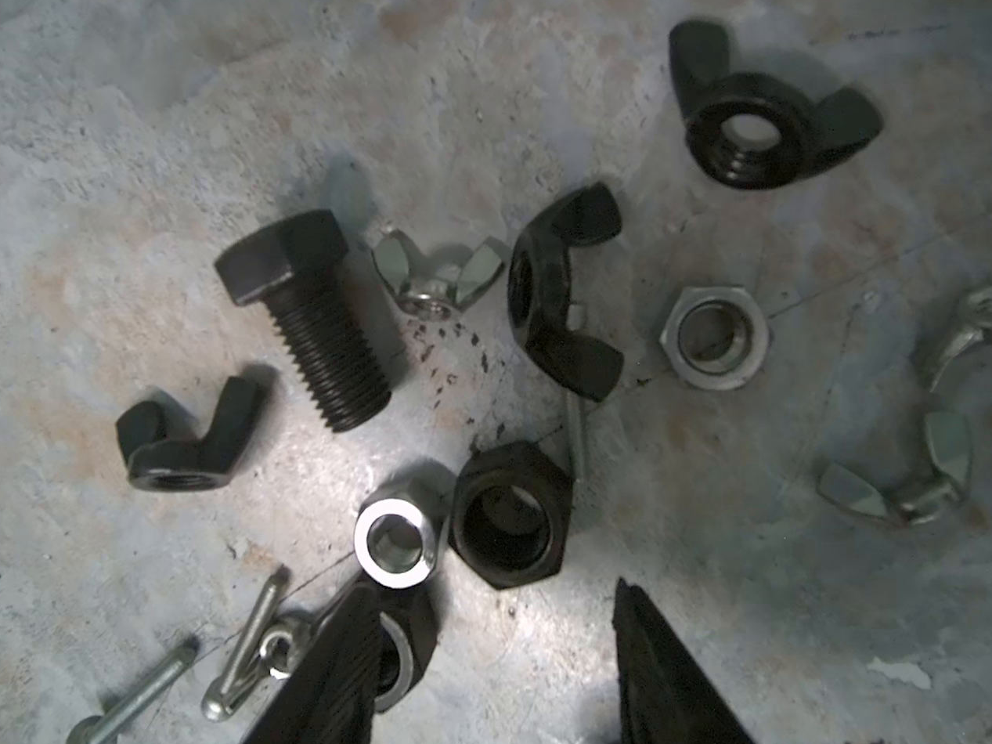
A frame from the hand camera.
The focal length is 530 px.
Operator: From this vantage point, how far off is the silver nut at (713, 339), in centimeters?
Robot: 10.7
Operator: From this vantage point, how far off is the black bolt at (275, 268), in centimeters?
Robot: 9.6
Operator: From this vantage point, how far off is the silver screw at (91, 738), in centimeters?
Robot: 13.2
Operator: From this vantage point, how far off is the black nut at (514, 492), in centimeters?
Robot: 11.2
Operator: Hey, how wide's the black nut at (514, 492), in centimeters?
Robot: 2.3
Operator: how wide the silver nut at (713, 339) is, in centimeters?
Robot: 2.1
